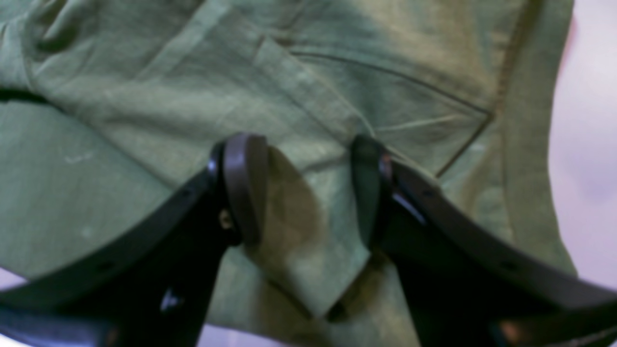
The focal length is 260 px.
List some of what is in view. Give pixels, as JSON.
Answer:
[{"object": "t-shirt", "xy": [337, 73]}]

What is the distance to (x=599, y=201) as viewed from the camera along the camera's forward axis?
0.107m

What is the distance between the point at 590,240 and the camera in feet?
0.350

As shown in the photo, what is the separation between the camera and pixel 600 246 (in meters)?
0.106

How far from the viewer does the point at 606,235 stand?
105 millimetres

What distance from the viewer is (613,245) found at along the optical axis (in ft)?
0.344
